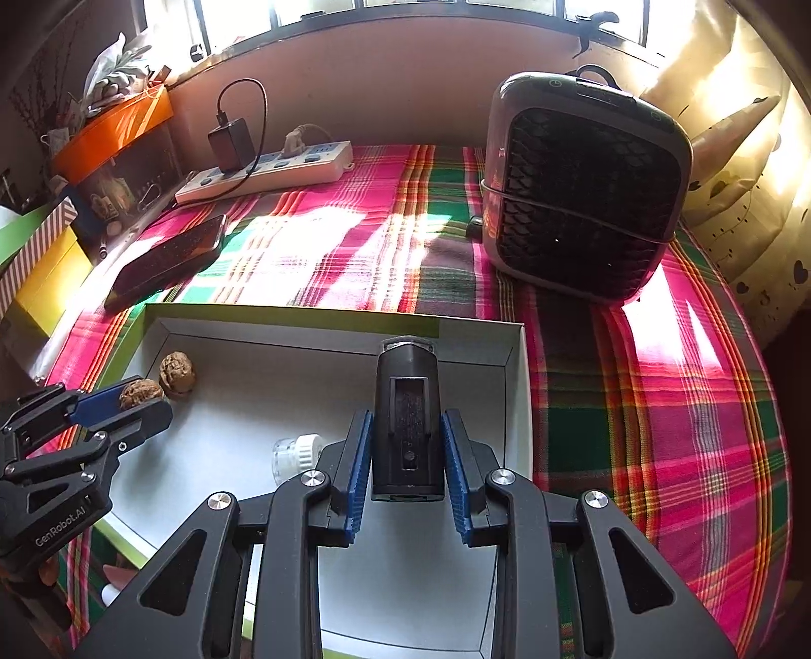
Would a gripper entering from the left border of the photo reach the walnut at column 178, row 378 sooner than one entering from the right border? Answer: Yes.
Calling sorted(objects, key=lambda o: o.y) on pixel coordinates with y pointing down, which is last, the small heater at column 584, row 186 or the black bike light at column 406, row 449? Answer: The black bike light.
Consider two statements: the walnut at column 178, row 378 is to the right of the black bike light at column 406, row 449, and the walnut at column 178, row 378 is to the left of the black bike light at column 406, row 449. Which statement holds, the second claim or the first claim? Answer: The second claim.
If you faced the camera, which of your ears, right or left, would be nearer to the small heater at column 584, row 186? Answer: Left.
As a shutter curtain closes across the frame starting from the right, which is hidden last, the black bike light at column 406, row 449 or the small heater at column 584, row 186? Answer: The black bike light.
